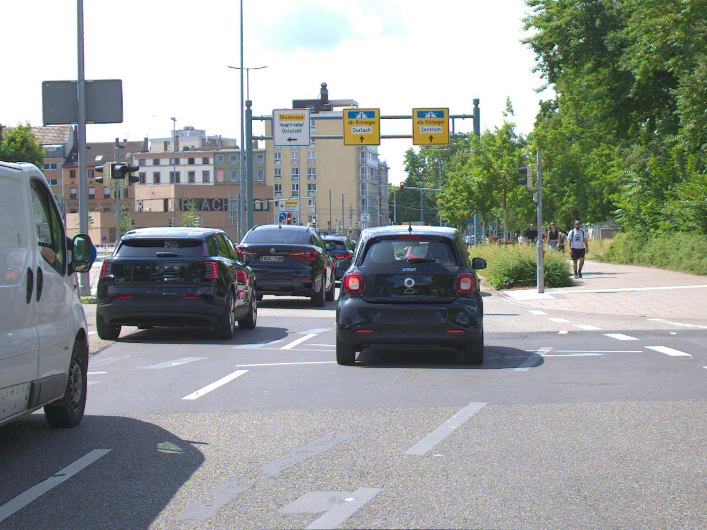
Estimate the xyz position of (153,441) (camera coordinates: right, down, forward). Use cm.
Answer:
(-140, 122, 1062)

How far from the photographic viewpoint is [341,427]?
37.1 ft

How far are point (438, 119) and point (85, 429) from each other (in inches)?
2392

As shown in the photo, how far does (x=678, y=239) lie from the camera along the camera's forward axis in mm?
52191

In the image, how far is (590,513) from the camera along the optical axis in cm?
809

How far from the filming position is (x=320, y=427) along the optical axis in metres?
11.4

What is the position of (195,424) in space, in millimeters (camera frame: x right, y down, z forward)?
(-1202, 1209, 11565)

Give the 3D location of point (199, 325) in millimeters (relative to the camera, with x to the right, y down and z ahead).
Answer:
(-2028, 792, 20027)

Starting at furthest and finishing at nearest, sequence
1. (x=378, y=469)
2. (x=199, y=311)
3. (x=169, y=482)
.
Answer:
(x=199, y=311), (x=378, y=469), (x=169, y=482)

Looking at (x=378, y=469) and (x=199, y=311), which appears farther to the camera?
(x=199, y=311)

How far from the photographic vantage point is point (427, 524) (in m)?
7.81

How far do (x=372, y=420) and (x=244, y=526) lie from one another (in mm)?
4090

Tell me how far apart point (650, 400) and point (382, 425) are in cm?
315

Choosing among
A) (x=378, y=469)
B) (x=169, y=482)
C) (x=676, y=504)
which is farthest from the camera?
(x=378, y=469)

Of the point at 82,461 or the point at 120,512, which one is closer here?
the point at 120,512

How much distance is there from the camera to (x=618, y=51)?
191 ft

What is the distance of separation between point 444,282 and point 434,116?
5558 cm

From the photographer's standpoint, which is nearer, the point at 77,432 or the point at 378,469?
the point at 378,469

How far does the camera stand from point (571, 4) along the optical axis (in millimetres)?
60085

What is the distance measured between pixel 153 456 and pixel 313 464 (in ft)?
3.61

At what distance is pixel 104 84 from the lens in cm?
3319

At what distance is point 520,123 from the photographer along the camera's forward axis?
50.0m

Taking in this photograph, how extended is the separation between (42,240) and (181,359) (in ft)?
22.8
